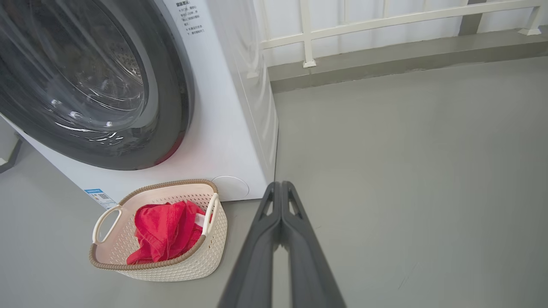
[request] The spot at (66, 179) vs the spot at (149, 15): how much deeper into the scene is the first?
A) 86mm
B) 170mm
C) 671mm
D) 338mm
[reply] C
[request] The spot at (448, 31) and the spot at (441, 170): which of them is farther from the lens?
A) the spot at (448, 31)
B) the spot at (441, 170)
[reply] A
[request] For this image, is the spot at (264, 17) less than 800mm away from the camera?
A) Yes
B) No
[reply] B
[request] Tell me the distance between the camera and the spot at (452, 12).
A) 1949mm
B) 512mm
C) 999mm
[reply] C
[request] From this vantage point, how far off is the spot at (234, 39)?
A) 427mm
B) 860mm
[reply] A
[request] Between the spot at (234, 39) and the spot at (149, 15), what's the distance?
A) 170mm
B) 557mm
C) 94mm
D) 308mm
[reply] A
